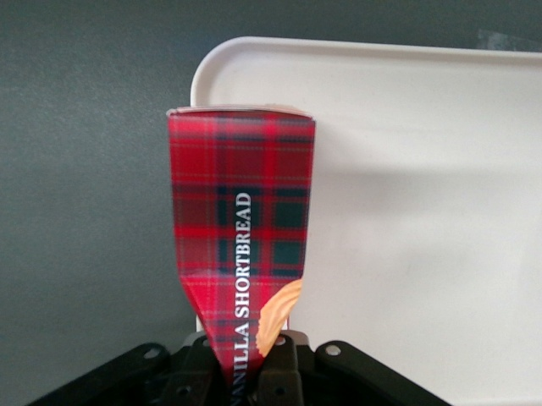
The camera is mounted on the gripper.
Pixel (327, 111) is 0.0cm above the table.
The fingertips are 5.7cm off the table.
